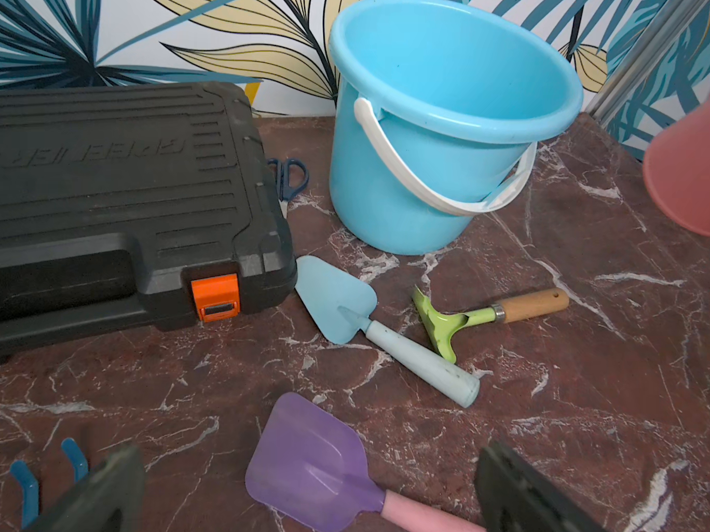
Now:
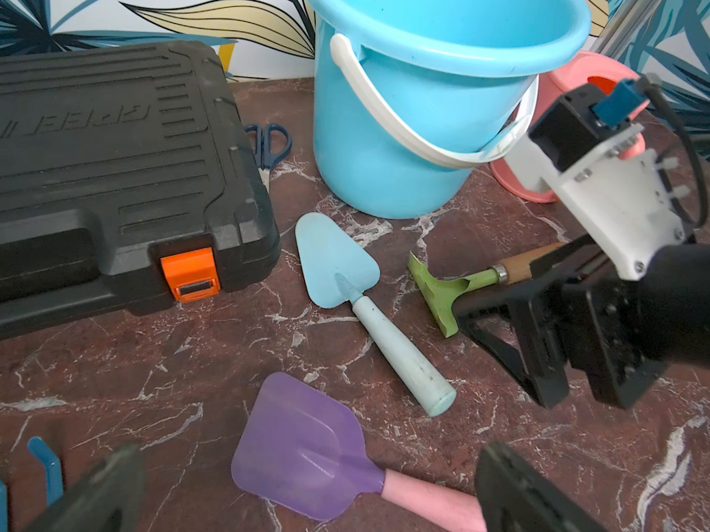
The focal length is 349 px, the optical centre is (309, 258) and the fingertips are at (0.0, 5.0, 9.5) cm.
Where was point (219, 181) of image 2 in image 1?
[246, 213]
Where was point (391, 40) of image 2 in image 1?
[407, 106]
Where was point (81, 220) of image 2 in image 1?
[122, 242]
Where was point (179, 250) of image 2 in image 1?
[208, 275]
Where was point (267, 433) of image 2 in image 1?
[277, 448]
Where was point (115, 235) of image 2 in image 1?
[153, 258]
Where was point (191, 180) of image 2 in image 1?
[221, 211]
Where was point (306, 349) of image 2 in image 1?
[316, 372]
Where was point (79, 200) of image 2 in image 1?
[122, 224]
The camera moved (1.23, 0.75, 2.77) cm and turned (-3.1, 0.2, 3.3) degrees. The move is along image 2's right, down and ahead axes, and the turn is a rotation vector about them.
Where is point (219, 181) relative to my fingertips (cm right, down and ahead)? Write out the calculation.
In image 1: (246, 213)
Lens distortion: small
Corrected for the turn = (246, 213) rotated by (3.1, -0.2, -3.3) degrees = (241, 197)
Shift in x = 241 - 219 = 22 px
Pixels from centre = 241 - 309 = -68 px
Depth = (focal length * move right - pixels from centre * move ahead) / shift = (349 * 1.23 - (-68) * 2.77) / 22 = (429.27 - (-188.36)) / 22 = 617.63 / 22 = 28.1 cm
Right of the camera ≈ -7.2 cm
Down from the camera ≈ -5.8 cm
Offset = (right, down, depth) - fingertips = (-7.2, -5.8, 28.1) - (0.0, 5.0, 9.5) = (-7.2, -10.8, 18.6) cm
Between the fingers? no
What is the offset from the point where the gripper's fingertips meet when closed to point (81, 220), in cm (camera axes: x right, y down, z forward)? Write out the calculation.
In image 1: (122, 242)
Lens distortion: small
Corrected for the turn = (122, 242) rotated by (3.1, -0.2, -3.3) degrees = (119, 234)
Shift in x = 119 - 81 = 38 px
Pixels from centre = 119 - 309 = -190 px
Depth = (focal length * move right - pixels from centre * move ahead) / shift = (349 * 1.23 - (-190) * 2.77) / 38 = (429.27 - (-526.3)) / 38 = 955.57 / 38 = 25.1 cm
Right of the camera = (x - centre x) * depth / focal length = (81 - 309) * 25.1 / 349 = -16.4 cm
Down from the camera = (y - centre y) * depth / focal length = (220 - 258) * 25.1 / 349 = -2.7 cm
Offset = (right, down, depth) - fingertips = (-16.4, -2.7, 25.1) - (0.0, 5.0, 9.5) = (-16.4, -7.7, 15.6) cm
Between the fingers? no
